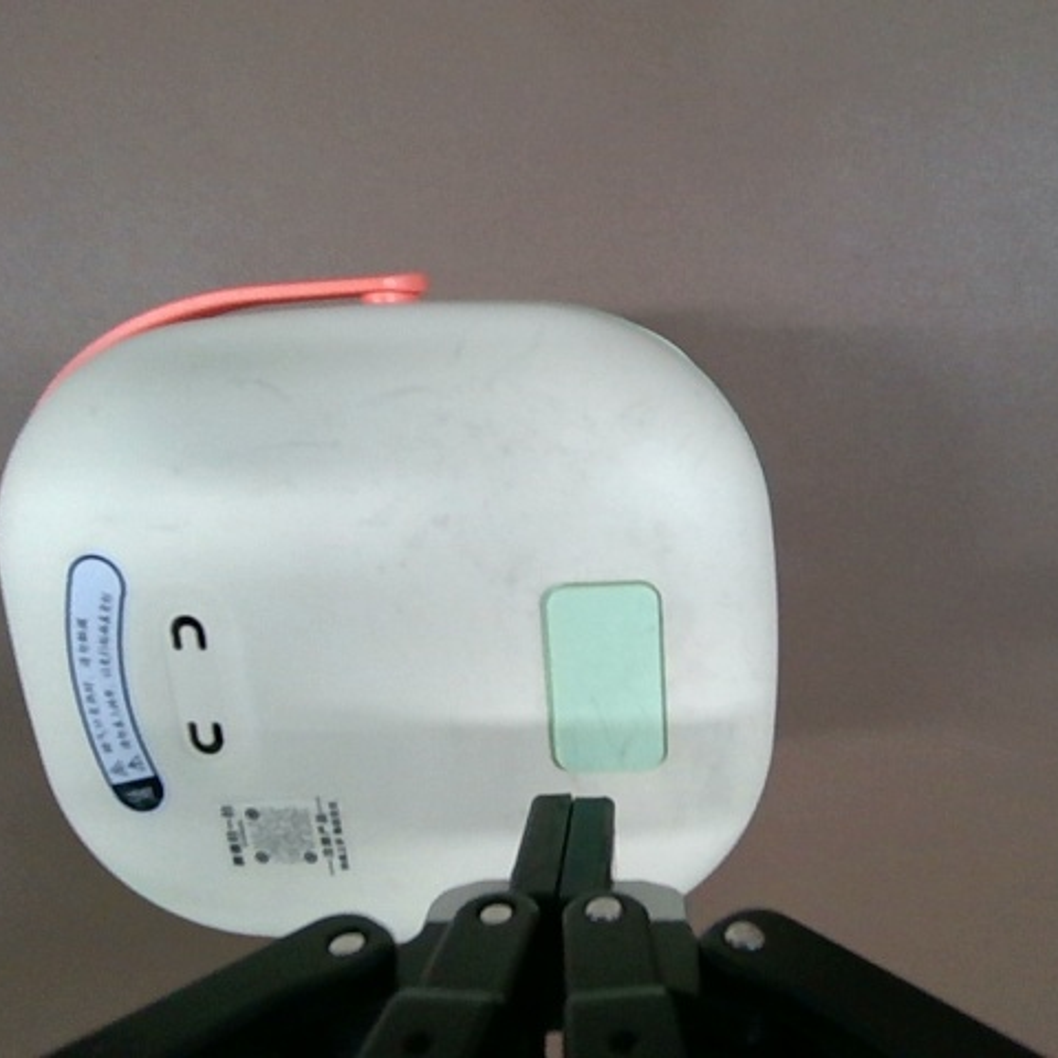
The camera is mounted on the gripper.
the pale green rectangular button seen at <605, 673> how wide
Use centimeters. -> Just about 2.6 centimeters.
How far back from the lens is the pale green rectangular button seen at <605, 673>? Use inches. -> Maybe 7.4 inches.
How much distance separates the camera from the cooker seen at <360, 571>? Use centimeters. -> The cooker seen at <360, 571> sits about 18.3 centimeters away.
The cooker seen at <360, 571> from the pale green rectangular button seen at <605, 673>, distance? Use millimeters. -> Looks like 57 millimeters.
